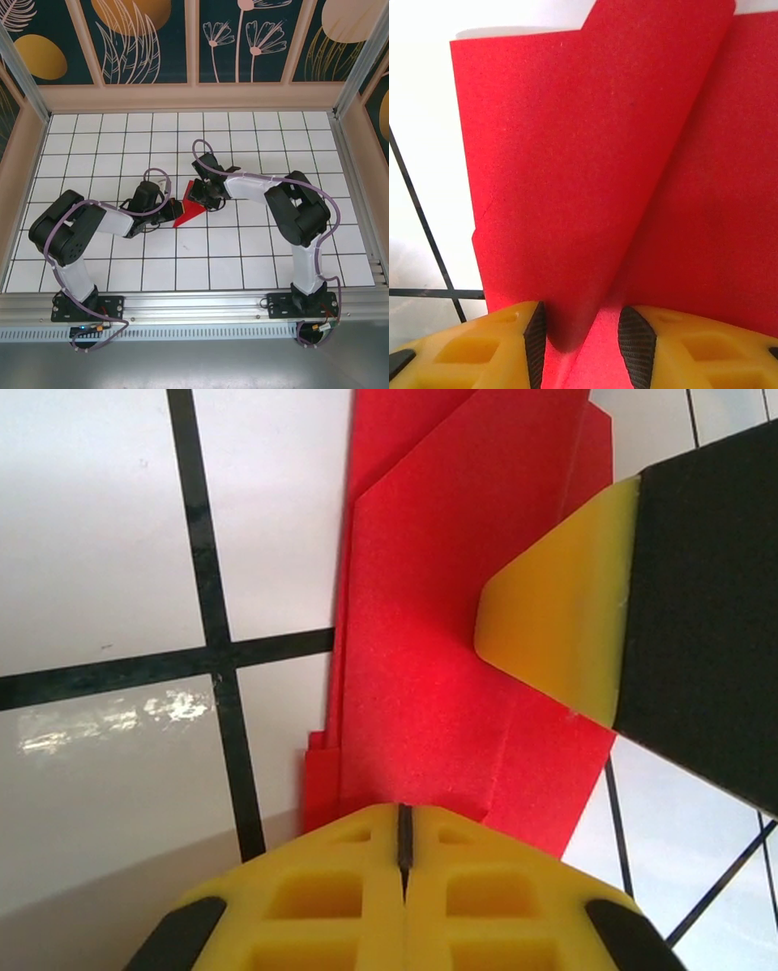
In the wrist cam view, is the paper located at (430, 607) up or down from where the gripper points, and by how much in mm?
27 mm up
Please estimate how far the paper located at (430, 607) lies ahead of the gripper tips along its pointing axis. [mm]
31 mm
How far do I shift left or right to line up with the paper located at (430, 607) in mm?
5 mm right
